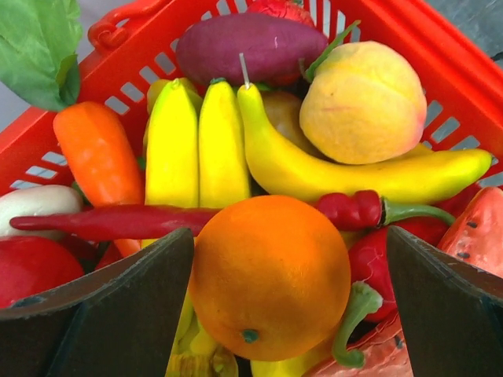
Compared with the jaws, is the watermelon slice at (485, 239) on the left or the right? right
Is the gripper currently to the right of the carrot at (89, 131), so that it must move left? yes
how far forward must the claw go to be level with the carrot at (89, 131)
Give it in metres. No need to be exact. 0.09 metres
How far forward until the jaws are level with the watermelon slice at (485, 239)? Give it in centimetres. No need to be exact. 1 centimetre
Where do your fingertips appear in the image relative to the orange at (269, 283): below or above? above
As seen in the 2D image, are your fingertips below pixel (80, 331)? no
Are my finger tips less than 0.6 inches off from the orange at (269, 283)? no
